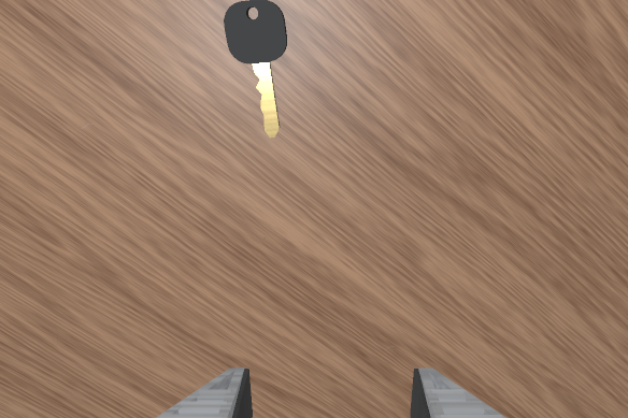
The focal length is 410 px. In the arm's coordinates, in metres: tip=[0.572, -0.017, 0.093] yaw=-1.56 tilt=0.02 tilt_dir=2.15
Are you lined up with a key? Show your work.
Key: pixel (258, 48)
Going straight down, the gripper lands at: (333, 262)
Gap right in the picture: about -0.025 m
Gap up in the picture: about 0.086 m
Picture right, in the arm's axes = (cos(yaw), sin(yaw)) = (cos(-1.56), sin(-1.56)) = (0.011, -1.000)
Picture up, in the arm's axes = (-sin(yaw), cos(yaw)) = (1.000, 0.011)
Move = gap right * picture right + gap up * picture up = -0.025 * (0.011, -1.000) + 0.086 * (1.000, 0.011) = (0.086, 0.026) m
Goal = tip + move = (0.572, -0.017) + (0.086, 0.026) = (0.658, 0.009) m
Length of the move = sqrt(0.086^2 + 0.026^2) = 0.090 m
Lined up (within 0.02 m)? 0.090 >= 0.02, so no
